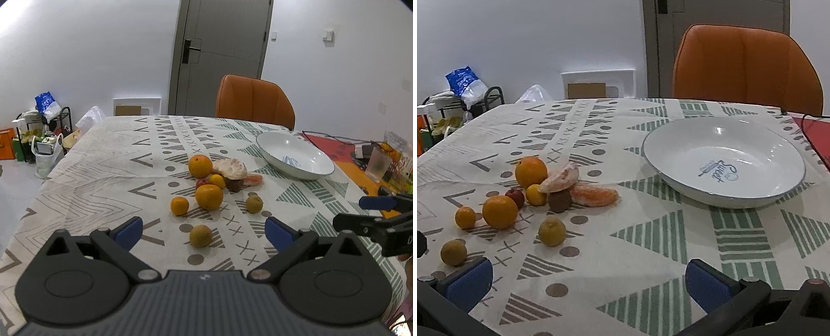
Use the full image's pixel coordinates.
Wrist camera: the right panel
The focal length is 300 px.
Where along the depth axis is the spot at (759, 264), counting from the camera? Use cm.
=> 24.6
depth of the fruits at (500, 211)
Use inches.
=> 11.5
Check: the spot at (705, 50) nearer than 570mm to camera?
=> no
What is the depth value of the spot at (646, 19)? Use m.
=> 1.620
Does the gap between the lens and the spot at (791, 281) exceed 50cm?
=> no
